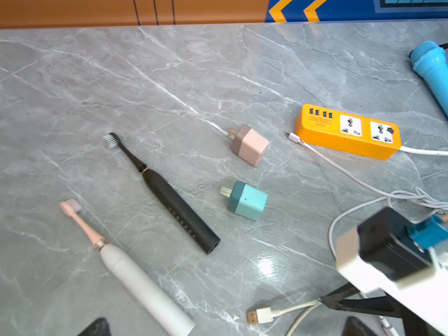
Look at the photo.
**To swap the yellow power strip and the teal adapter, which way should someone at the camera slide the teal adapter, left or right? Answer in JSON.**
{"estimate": "right"}

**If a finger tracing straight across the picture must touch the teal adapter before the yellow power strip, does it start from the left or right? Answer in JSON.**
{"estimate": "left"}

